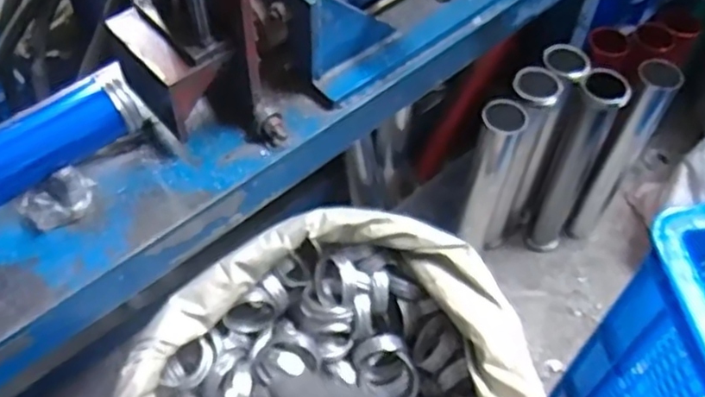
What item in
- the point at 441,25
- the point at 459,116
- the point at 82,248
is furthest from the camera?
the point at 459,116

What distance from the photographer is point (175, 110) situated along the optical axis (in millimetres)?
550

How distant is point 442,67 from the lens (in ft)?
2.42

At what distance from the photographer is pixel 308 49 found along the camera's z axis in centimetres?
60.6

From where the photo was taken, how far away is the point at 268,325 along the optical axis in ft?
2.33

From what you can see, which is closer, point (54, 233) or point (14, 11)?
point (54, 233)

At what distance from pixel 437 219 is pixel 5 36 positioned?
0.63 meters

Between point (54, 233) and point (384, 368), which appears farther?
point (384, 368)

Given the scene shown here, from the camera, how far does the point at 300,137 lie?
0.62m

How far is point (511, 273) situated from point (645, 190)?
27.3cm

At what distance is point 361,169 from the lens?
1003 mm

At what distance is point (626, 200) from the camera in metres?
1.15

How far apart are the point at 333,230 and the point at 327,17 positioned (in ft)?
0.66

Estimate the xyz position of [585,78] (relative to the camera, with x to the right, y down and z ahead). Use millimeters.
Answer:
(288, -151, 865)

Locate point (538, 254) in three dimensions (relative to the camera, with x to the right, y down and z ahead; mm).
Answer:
(290, 86, 1100)

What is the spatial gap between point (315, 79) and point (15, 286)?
30.8cm

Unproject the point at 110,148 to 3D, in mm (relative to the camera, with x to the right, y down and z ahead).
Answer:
(-213, -44, 595)

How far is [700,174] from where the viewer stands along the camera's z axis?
3.393 ft

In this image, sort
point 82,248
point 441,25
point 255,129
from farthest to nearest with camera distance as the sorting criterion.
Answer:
1. point 441,25
2. point 255,129
3. point 82,248

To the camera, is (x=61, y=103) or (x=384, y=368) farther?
(x=384, y=368)

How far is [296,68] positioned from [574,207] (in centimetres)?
58.7

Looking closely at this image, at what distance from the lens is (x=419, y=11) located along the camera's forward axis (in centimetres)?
68.9

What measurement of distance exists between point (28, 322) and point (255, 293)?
0.23 m
